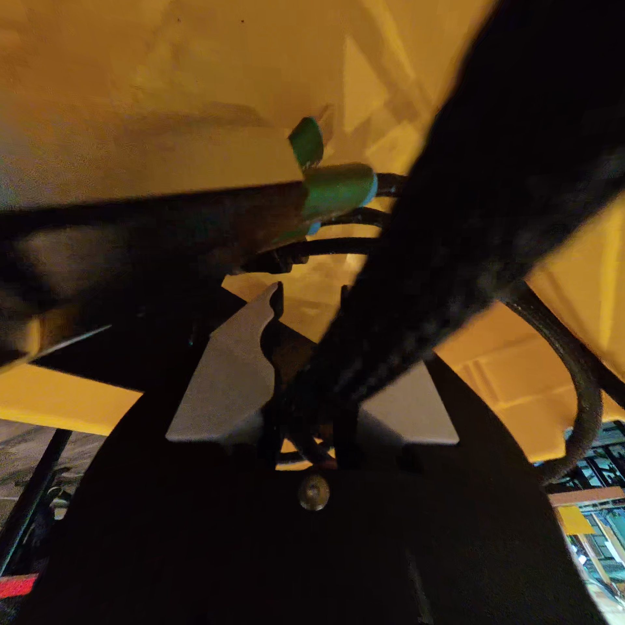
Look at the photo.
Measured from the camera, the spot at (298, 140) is 3.4 in away.
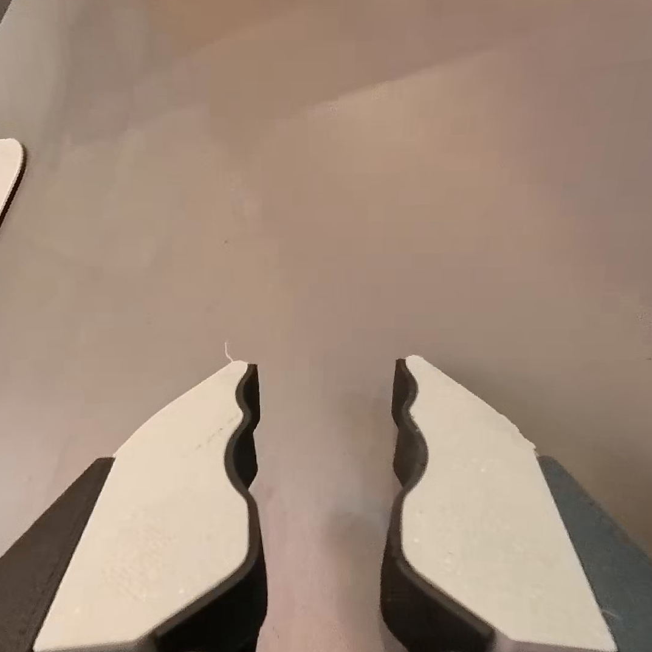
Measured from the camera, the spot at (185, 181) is 9.7 in away.
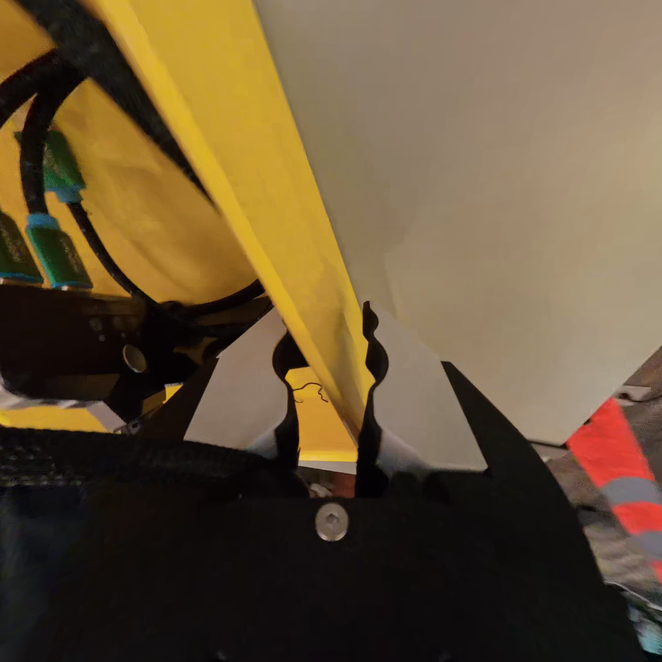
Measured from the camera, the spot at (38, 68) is 4.3 in away.
